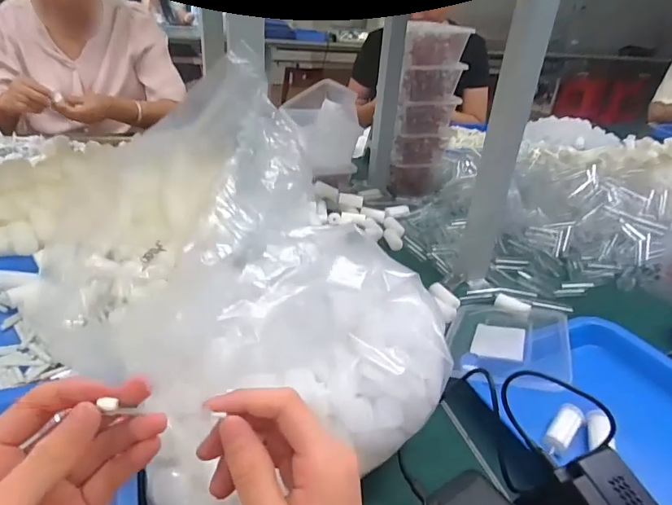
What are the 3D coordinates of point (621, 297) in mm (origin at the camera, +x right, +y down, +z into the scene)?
(398, 63, 638)

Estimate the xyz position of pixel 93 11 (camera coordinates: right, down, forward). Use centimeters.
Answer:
(-58.9, -58.5, 111.1)

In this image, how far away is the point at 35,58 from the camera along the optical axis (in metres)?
1.13

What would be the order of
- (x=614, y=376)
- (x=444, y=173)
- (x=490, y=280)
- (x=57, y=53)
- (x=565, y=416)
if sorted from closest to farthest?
(x=565, y=416) < (x=614, y=376) < (x=490, y=280) < (x=444, y=173) < (x=57, y=53)

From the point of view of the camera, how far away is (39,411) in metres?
0.22

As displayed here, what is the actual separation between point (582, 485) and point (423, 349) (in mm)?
129

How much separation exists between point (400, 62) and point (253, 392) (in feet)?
2.28

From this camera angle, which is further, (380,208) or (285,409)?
(380,208)

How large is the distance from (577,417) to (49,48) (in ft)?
4.35

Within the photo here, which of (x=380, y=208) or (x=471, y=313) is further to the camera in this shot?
(x=380, y=208)

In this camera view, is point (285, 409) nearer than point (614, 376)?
Yes

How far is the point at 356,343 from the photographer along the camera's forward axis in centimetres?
34.5

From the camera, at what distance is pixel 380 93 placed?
81.8cm

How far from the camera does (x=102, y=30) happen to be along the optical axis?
114.0 centimetres

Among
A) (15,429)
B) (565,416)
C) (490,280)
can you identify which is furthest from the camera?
(490,280)

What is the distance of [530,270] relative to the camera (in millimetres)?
673

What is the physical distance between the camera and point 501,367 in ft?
1.44

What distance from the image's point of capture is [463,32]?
81.2cm

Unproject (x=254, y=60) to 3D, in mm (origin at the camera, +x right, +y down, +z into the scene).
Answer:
(-60, -140, 333)

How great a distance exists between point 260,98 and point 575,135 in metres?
1.11

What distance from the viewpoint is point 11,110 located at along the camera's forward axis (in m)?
0.95

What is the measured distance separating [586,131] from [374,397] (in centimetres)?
118.4

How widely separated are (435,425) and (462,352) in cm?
7.7
